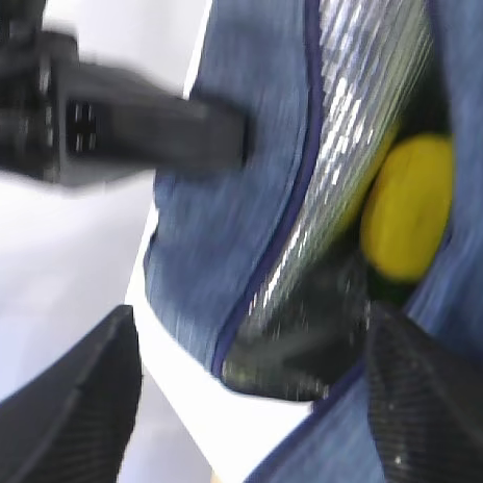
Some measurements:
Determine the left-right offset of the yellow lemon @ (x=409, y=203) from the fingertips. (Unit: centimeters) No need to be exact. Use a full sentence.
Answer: The lateral move that lines the hand up with the yellow lemon @ (x=409, y=203) is 7cm right.
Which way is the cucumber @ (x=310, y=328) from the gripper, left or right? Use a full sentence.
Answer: For alignment with the cucumber @ (x=310, y=328), the direction of travel is right.
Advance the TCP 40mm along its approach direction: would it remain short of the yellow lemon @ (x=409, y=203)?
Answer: Yes
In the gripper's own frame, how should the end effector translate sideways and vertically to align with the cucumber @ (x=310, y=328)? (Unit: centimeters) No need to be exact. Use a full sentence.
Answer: The sideways and vertical offset from the gripper's axis to the cucumber @ (x=310, y=328) is 3cm right and 7cm down.
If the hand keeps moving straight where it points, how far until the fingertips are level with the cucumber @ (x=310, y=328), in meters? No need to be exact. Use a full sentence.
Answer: The axial distance from the jaws to the cucumber @ (x=310, y=328) is 0.10m.
